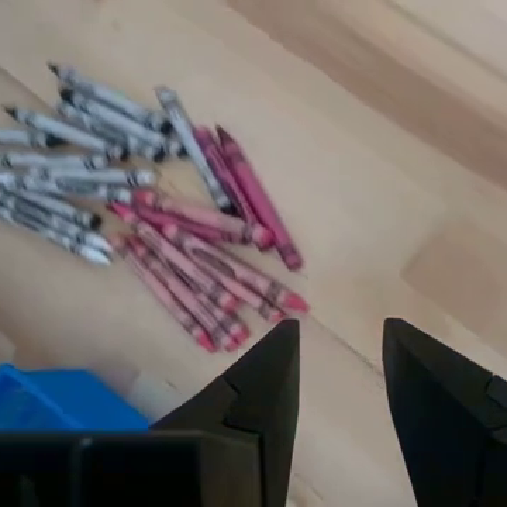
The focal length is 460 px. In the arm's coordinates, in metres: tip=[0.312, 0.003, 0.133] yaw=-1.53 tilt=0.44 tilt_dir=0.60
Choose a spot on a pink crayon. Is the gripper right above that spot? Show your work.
Pink crayon: pixel (247, 233)
Where the gripper would land: (385, 294)
Error right in the picture ≈ -0.073 m
Error up in the picture ≈ 0.033 m
Picture right, in the arm's axes = (cos(yaw), sin(yaw)) = (cos(-1.53), sin(-1.53)) = (0.041, -0.999)
Picture up, in the arm's axes = (-sin(yaw), cos(yaw)) = (0.999, 0.041)
Move = error right × picture right + error up × picture up = -0.073 × (0.041, -0.999) + 0.033 × (0.999, 0.041) = (0.030, 0.074) m
Target = tip + move = (0.312, 0.003) + (0.030, 0.074) = (0.342, 0.077) m
Distance to move = √(0.030² + 0.074²) = 0.080 m
Lined up (within 0.02 m)? 0.080 ≥ 0.02, so no
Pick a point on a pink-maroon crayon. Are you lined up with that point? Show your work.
Pink-maroon crayon: pixel (238, 164)
Where the gripper would land: (385, 294)
Error right in the picture ≈ -0.081 m
Error up in the picture ≈ 0.072 m
Picture right, in the arm's axes = (cos(yaw), sin(yaw)) = (cos(-1.53), sin(-1.53)) = (0.041, -0.999)
Picture up, in the arm's axes = (-sin(yaw), cos(yaw)) = (0.999, 0.041)
Move = error right × picture right + error up × picture up = -0.081 × (0.041, -0.999) + 0.072 × (0.999, 0.041) = (0.069, 0.084) m
Target = tip + move = (0.312, 0.003) + (0.069, 0.084) = (0.381, 0.087) m
Distance to move = √(0.069² + 0.084²) = 0.109 m
Lined up (within 0.02 m)? 0.109 ≥ 0.02, so no
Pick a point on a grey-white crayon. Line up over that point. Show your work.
Grey-white crayon: pixel (166, 93)
Where the gripper would land: (385, 294)
Error right in the picture ≈ -0.125 m
Error up in the picture ≈ 0.115 m
Picture right, in the arm's axes = (cos(yaw), sin(yaw)) = (cos(-1.53), sin(-1.53)) = (0.041, -0.999)
Picture up, in the arm's axes = (-sin(yaw), cos(yaw)) = (0.999, 0.041)
Move = error right × picture right + error up × picture up = -0.125 × (0.041, -0.999) + 0.115 × (0.999, 0.041) = (0.110, 0.130) m
Target = tip + move = (0.312, 0.003) + (0.110, 0.130) = (0.422, 0.133) m
Distance to move = √(0.110² + 0.130²) = 0.170 m
Lined up to begin with (within 0.02 m)? 0.170 ≥ 0.02, so no
